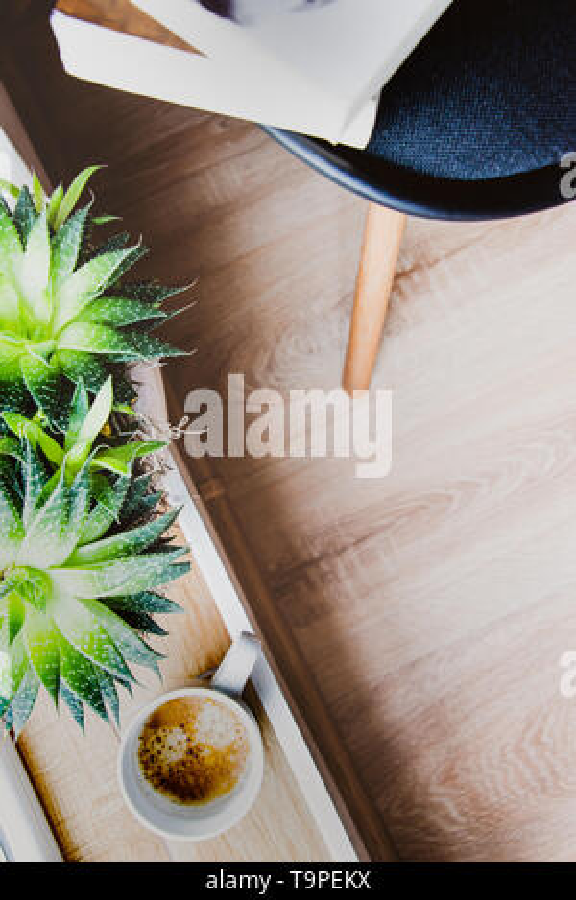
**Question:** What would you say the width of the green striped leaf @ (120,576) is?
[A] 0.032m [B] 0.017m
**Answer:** B

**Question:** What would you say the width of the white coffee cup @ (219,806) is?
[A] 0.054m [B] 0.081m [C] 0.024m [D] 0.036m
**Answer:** B

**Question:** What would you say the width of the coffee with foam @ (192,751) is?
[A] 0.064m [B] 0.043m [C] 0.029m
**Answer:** A

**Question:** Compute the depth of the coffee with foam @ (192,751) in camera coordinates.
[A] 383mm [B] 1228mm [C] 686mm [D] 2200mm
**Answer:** C

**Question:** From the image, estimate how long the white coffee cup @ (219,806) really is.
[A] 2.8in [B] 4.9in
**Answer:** B

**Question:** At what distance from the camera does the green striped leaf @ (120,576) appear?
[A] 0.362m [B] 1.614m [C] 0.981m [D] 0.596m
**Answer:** D

